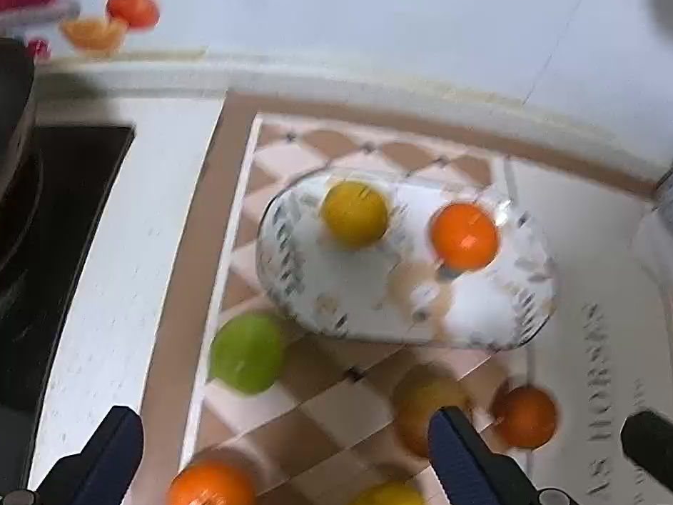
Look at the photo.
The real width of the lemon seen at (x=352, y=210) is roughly 52 millimetres.
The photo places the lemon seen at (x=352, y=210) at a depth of 349 millimetres.
